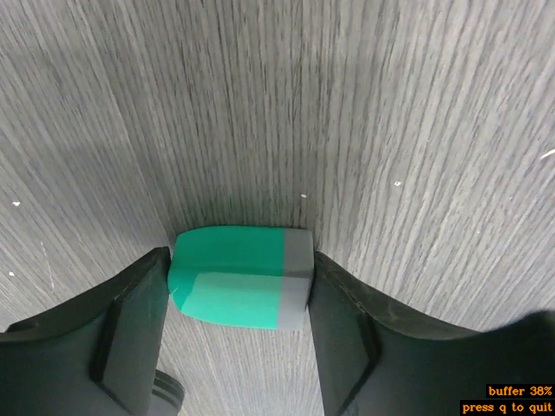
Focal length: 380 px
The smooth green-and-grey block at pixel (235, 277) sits 126 millimeters from the camera.
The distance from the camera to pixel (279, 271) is 126 millimeters.
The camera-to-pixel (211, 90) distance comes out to 101 millimeters.
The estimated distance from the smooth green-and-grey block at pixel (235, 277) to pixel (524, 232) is 104 millimeters.
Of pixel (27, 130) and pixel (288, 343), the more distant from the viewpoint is pixel (288, 343).
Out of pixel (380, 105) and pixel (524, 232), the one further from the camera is pixel (524, 232).
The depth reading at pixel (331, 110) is 106 millimeters.
